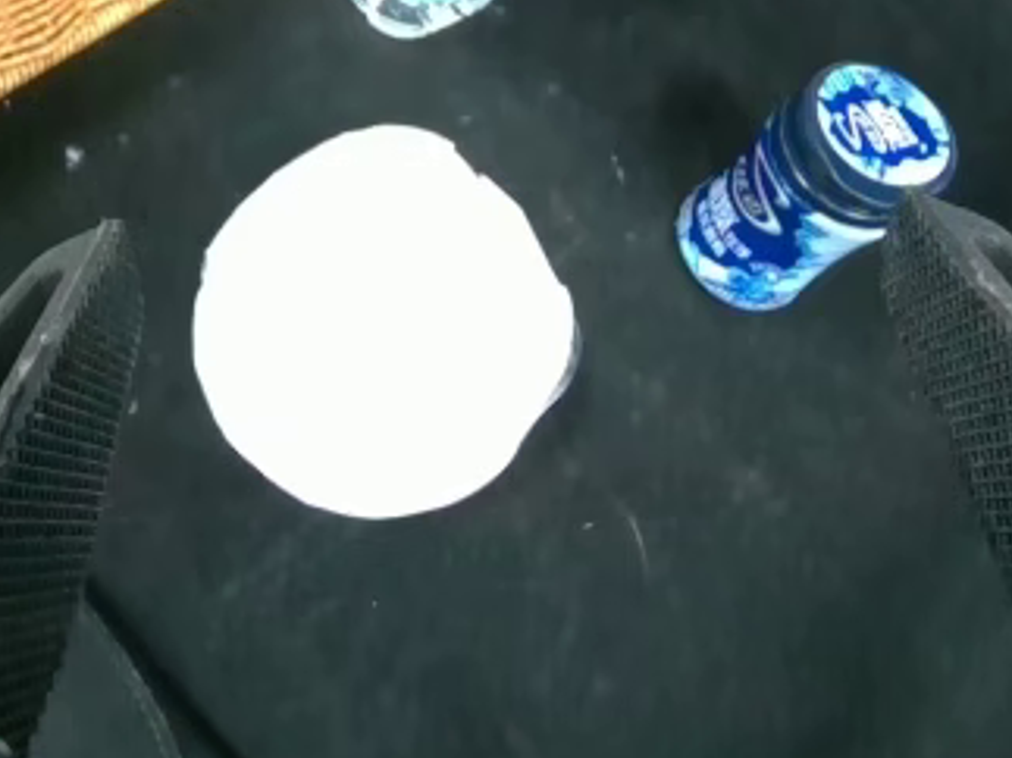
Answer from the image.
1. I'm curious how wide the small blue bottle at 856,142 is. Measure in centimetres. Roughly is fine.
4cm
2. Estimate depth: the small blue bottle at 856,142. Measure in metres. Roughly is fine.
0.27m
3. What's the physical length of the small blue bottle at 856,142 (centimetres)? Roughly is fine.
9cm
